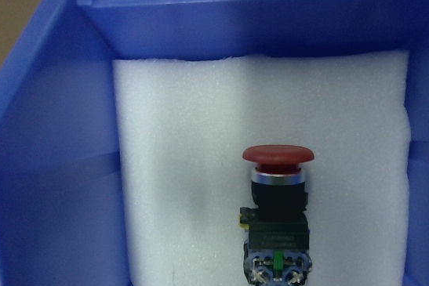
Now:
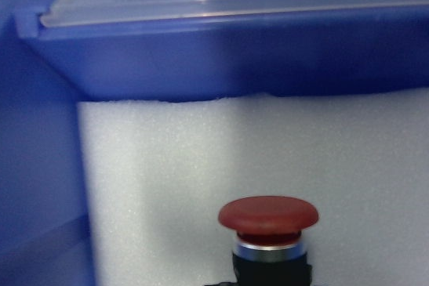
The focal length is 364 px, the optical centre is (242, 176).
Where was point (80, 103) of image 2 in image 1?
[115, 61]
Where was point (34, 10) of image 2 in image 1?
out of view
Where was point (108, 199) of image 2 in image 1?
[136, 139]
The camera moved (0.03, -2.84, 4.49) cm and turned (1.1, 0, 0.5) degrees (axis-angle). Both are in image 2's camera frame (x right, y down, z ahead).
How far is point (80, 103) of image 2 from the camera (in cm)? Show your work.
Same point in image 1: (115, 61)
Lens distortion: small
Corrected for the turn = (115, 61) rotated by (-1.1, 0, -0.5) degrees = (115, 70)
Shift in x = 115 - 80 = 35 px
Pixels from centre = 115 - 242 = -127 px
Depth = (focal length * move right - pixels from centre * move ahead) / shift = (364 * 0.03 - (-127) * 4.49) / 35 = (10.92 - (-570.23)) / 35 = 581.15 / 35 = 16.6 cm
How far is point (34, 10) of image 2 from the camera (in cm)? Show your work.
Same point in image 1: out of view, so can't triangulate
Depth by eye: about 13.0 cm
